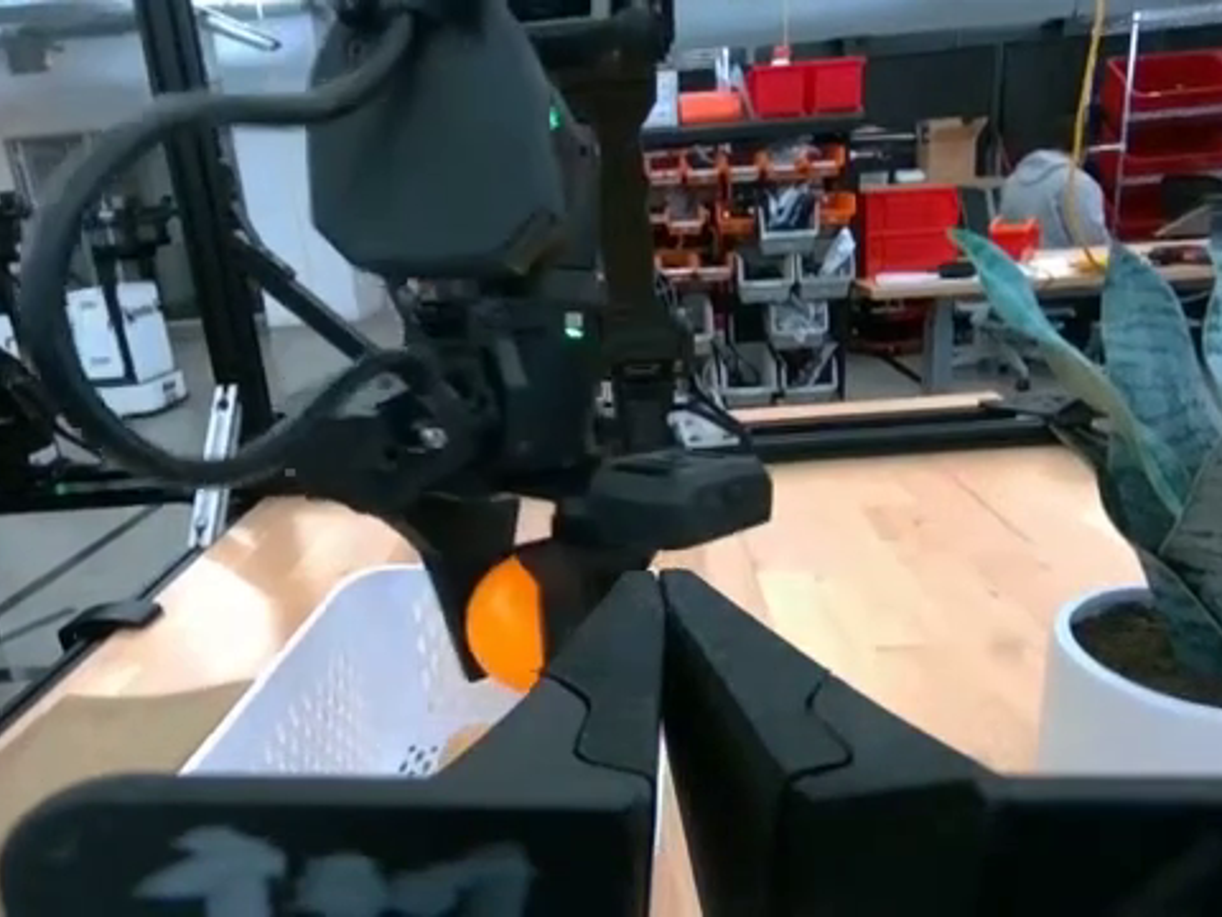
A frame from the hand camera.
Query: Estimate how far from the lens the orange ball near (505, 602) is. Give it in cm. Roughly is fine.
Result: around 29 cm
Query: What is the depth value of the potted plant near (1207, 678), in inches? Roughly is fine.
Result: around 11 in
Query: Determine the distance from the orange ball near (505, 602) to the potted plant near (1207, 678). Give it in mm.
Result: around 241 mm
